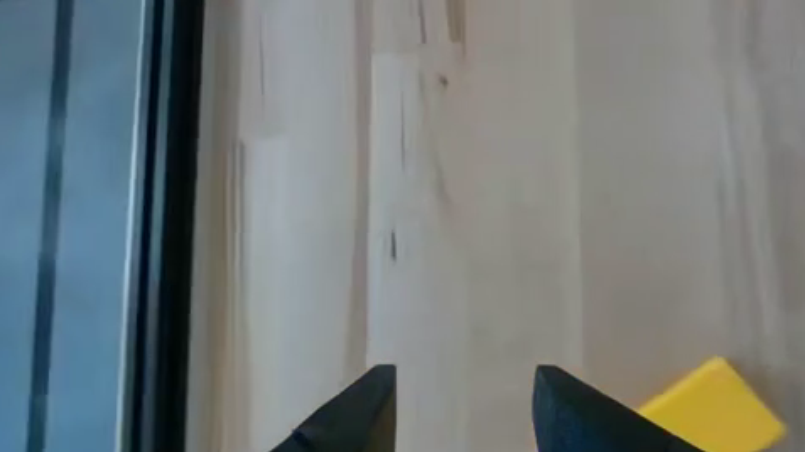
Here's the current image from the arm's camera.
vertical distance from gripper axis to the yellow block (end-effector frame) in mm? Just the number. Positive means down.
+39
Estimate how much forward motion is left before the fingertips draw even with the yellow block. I need it in mm. Just the number.
55
Give me the side offset to the yellow block, measured from the fingertips. I need it in mm. Just the number. Use signs: + is left.
-82
